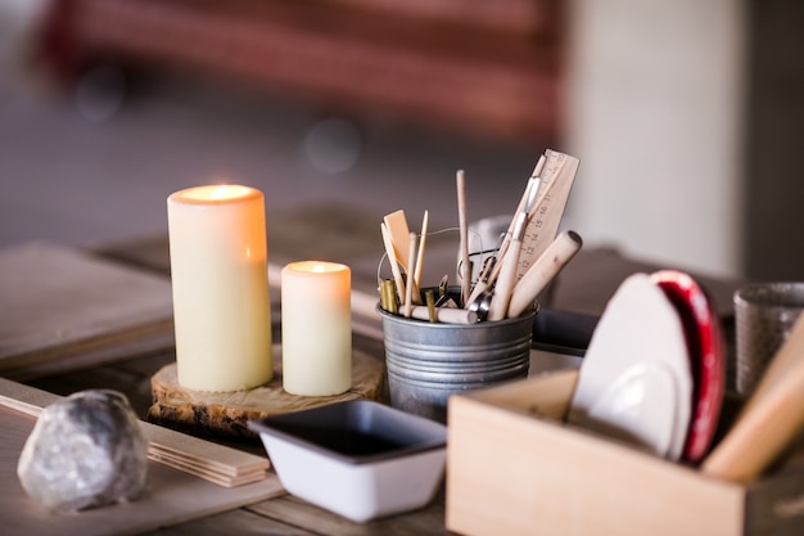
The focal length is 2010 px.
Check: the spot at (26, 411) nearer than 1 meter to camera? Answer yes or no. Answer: no
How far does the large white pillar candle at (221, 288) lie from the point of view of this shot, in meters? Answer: 1.718
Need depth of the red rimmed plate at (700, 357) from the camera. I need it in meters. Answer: 1.429
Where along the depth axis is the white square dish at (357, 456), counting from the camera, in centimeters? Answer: 156.0
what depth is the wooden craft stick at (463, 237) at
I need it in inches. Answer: 63.2
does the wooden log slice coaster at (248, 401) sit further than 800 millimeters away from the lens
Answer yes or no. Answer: yes
